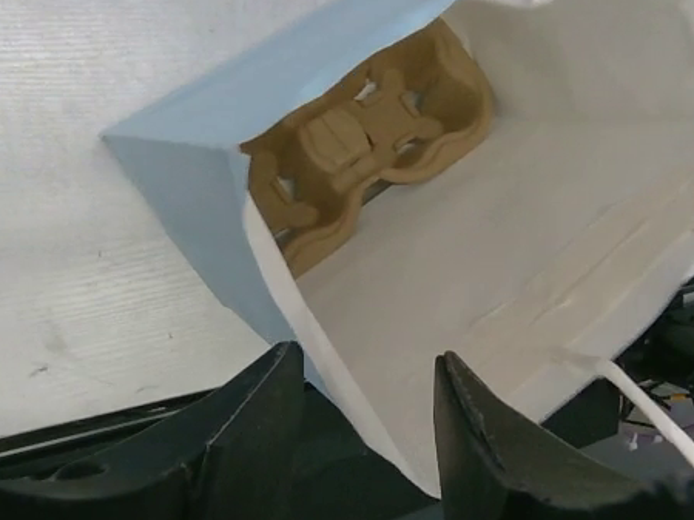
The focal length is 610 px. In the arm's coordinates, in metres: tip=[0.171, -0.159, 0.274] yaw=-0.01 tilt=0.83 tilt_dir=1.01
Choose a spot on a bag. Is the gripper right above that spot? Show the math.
Bag: pixel (662, 93)
Spot straight below the gripper: (172, 241)
Gap right in the picture ~ 0.193 m
Gap up in the picture ~ 0.081 m
Picture right, in the arm's axes = (cos(yaw), sin(yaw)) = (cos(-0.01), sin(-0.01)) = (1.000, -0.010)
Picture up, in the arm's axes = (-sin(yaw), cos(yaw)) = (0.010, 1.000)
Move = gap right * picture right + gap up * picture up = 0.193 * (1.000, -0.010) + 0.081 * (0.010, 1.000) = (0.194, 0.079) m
Target = tip + move = (0.171, -0.159) + (0.194, 0.079) = (0.365, -0.080) m
Length of the move = sqrt(0.194**2 + 0.079**2) = 0.209 m
Lined up (within 0.02 m)? 0.209 >= 0.02, so no
